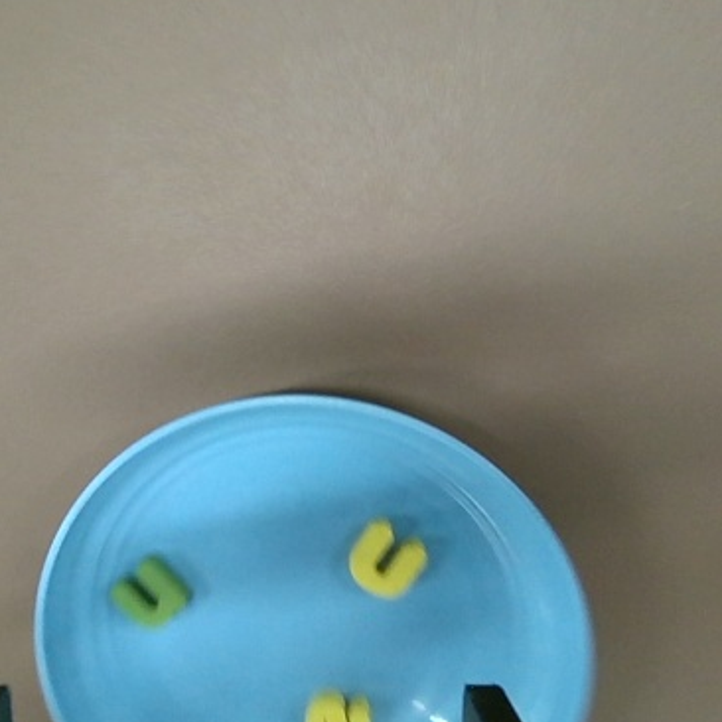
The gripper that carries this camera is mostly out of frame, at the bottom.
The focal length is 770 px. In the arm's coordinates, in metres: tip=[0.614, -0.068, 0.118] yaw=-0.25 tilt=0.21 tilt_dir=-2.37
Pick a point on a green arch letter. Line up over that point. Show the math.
Green arch letter: at (150, 592)
Where the gripper would land: (294, 501)
Offset right in the picture ≈ -0.056 m
Offset up in the picture ≈ -0.037 m
Picture right, in the arm's axes = (cos(yaw), sin(yaw)) = (cos(-0.25), sin(-0.25)) = (0.969, -0.247)
Picture up, in the arm's axes = (-sin(yaw), cos(yaw)) = (0.247, 0.969)
Move = offset right · picture right + offset up · picture up = -0.056 · (0.969, -0.247) + (-0.037) · (0.247, 0.969) = (-0.063, -0.022) m
Target = tip + move = (0.614, -0.068) + (-0.063, -0.022) = (0.551, -0.090) m
Distance to move = √((-0.063)² + (-0.022)²) = 0.067 m
Lined up to begin with (within 0.02 m)? 0.067 ≥ 0.02, so no
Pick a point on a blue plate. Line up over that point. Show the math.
Blue plate: at (243, 693)
Where the gripper would land: (294, 501)
Offset right in the picture ≈ -0.021 m
Offset up in the picture ≈ -0.079 m
Picture right, in the arm's axes = (cos(yaw), sin(yaw)) = (cos(-0.25), sin(-0.25)) = (0.969, -0.247)
Picture up, in the arm's axes = (-sin(yaw), cos(yaw)) = (0.247, 0.969)
Move = offset right · picture right + offset up · picture up = -0.021 · (0.969, -0.247) + (-0.079) · (0.247, 0.969) = (-0.040, -0.071) m
Target = tip + move = (0.614, -0.068) + (-0.040, -0.071) = (0.574, -0.139) m
Distance to move = √((-0.040)² + (-0.071)²) = 0.081 m
Lined up to begin with (within 0.02 m)? 0.081 ≥ 0.02, so no
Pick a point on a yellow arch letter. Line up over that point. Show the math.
Yellow arch letter: at (389, 559)
Where the gripper would land: (294, 501)
Offset right in the picture ≈ 0.034 m
Offset up in the picture ≈ -0.020 m
Picture right, in the arm's axes = (cos(yaw), sin(yaw)) = (cos(-0.25), sin(-0.25)) = (0.969, -0.247)
Picture up, in the arm's axes = (-sin(yaw), cos(yaw)) = (0.247, 0.969)
Move = offset right · picture right + offset up · picture up = 0.034 · (0.969, -0.247) + (-0.020) · (0.247, 0.969) = (0.028, -0.028) m
Target = tip + move = (0.614, -0.068) + (0.028, -0.028) = (0.642, -0.096) m
Distance to move = √(0.028² + (-0.028)²) = 0.040 m
Lined up to begin with (within 0.02 m)? 0.040 ≥ 0.02, so no
